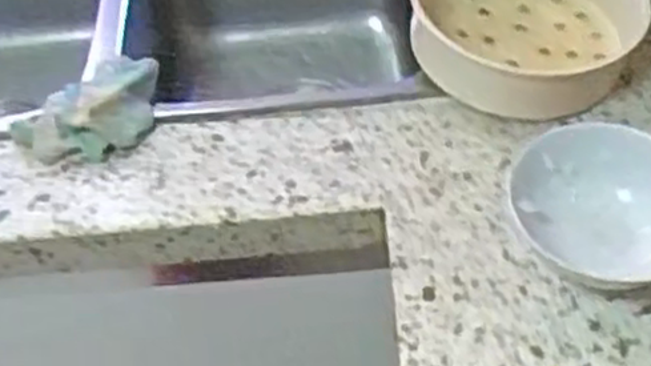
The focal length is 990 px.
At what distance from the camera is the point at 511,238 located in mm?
739

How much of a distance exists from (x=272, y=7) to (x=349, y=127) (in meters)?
0.379

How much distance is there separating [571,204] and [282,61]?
0.552 meters

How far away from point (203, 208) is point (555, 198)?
27.1 cm

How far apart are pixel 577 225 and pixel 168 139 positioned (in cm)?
34.1

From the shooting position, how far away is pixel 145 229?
0.777 meters

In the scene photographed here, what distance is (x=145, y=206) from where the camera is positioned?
0.785 meters

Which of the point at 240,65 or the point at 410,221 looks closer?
the point at 410,221

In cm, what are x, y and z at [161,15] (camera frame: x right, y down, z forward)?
(-19.3, -19.7, 114.8)

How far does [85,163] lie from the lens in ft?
2.657

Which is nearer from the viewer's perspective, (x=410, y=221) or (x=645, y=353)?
(x=645, y=353)

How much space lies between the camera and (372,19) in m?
1.159

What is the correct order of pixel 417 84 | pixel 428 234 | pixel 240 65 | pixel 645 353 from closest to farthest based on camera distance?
pixel 645 353 → pixel 428 234 → pixel 417 84 → pixel 240 65

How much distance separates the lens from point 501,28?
878mm

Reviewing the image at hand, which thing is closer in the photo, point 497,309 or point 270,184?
point 497,309

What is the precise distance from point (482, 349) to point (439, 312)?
0.041 metres

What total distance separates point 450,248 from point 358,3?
0.492m

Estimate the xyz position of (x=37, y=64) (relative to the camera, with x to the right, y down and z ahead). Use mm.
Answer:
(-354, -146, 1202)

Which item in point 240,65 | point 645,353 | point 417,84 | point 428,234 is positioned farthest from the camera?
point 240,65

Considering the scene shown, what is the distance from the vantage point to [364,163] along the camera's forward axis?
2.614ft

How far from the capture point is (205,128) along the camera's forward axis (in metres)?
0.829

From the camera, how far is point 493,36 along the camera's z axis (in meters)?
0.876

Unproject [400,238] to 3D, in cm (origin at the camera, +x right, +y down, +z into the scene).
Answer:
(5.7, 4.2, 75.2)
